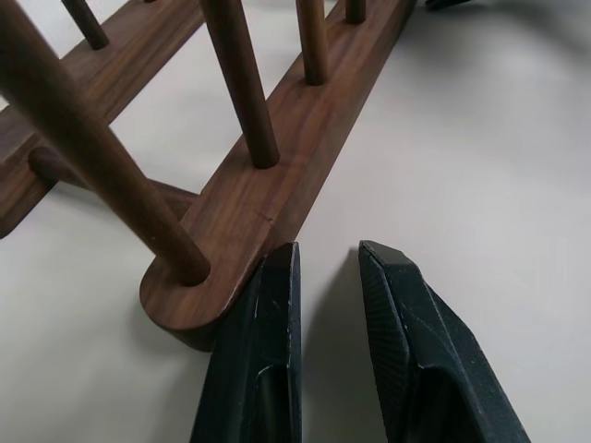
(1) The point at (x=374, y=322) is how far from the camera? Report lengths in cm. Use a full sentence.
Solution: The point at (x=374, y=322) is at a depth of 8.1 centimetres.
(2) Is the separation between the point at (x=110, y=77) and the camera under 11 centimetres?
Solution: no
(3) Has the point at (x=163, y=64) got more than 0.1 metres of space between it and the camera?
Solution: yes
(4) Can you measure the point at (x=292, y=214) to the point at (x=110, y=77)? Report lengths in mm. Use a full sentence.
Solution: Taking depth into account, the point at (x=292, y=214) and the point at (x=110, y=77) are 109 millimetres apart.
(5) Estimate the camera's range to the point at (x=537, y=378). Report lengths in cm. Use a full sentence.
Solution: The distance between the lens and the point at (x=537, y=378) is 8.2 centimetres.
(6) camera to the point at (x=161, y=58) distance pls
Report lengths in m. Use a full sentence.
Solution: The point at (x=161, y=58) appears at a camera distance of 0.174 metres.
